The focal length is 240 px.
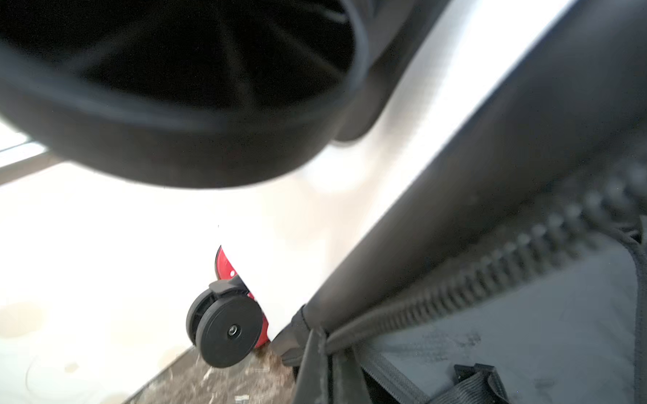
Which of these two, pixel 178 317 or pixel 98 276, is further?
pixel 178 317

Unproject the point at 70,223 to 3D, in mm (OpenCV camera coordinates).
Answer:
(-424, 33, 419)

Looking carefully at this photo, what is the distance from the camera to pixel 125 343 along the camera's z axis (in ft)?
1.57

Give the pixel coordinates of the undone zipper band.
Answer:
(473, 281)

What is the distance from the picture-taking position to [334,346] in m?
0.08

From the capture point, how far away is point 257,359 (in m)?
0.42

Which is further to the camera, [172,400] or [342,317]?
[172,400]

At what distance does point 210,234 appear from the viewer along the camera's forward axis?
551 millimetres

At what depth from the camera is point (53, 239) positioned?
410 millimetres

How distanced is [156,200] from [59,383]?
32.5cm

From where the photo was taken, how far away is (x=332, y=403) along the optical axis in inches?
2.46

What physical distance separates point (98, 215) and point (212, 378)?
0.33 metres

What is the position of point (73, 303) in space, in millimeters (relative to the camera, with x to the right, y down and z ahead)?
(-432, 165, 432)

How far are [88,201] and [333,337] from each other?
0.54 meters

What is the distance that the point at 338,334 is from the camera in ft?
0.25

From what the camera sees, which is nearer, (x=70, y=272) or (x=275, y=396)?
(x=275, y=396)

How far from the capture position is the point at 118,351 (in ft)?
1.55

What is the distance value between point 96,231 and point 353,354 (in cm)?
54.6
